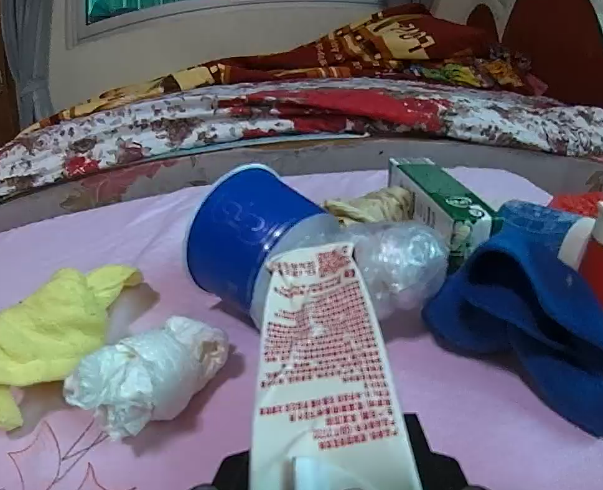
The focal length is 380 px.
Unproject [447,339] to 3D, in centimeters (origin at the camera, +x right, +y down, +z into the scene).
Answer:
(8.1, 5.1, 19.5)

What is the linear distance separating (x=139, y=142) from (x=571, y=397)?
53.9cm

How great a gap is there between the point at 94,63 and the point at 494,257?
2091 millimetres

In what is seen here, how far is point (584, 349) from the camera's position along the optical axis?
5.23 inches

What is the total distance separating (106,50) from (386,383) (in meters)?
2.110

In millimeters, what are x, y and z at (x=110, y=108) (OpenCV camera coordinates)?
(-616, -471, 1080)

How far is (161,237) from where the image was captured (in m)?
0.336

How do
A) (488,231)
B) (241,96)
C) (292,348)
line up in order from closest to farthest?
(292,348) → (488,231) → (241,96)

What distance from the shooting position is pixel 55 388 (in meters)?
0.175

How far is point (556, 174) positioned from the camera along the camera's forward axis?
560mm

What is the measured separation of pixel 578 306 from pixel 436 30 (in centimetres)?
140.0

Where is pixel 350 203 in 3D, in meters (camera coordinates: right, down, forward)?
(0.035, -0.031, 0.278)

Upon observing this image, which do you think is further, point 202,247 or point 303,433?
point 202,247

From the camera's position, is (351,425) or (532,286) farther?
(532,286)

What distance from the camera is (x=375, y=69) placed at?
127.7cm

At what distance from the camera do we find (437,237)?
0.176 metres

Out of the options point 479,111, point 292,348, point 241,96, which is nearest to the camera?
point 292,348

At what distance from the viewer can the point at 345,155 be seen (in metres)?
0.514

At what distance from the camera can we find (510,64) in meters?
1.201

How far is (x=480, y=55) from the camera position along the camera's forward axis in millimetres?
1175

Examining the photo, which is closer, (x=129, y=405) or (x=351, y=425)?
(x=351, y=425)

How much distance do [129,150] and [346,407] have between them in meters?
0.501

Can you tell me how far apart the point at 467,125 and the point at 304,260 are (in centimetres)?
47.7
